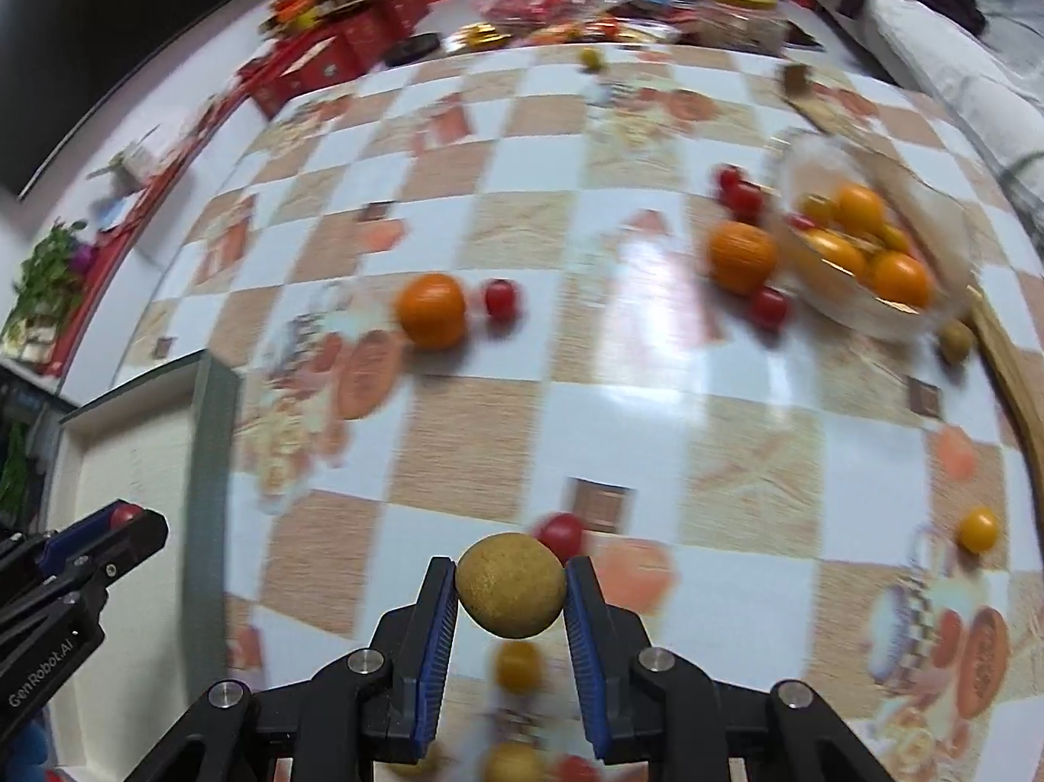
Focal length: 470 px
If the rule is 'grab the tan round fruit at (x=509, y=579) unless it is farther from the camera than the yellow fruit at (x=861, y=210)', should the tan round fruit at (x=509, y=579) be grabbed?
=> Yes
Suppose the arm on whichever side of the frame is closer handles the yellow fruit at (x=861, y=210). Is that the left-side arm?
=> No
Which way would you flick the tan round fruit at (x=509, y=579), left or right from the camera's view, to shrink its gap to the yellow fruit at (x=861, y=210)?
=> Right
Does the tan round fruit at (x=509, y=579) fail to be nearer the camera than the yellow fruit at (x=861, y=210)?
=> No
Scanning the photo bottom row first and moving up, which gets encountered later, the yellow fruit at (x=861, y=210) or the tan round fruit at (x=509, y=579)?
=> The yellow fruit
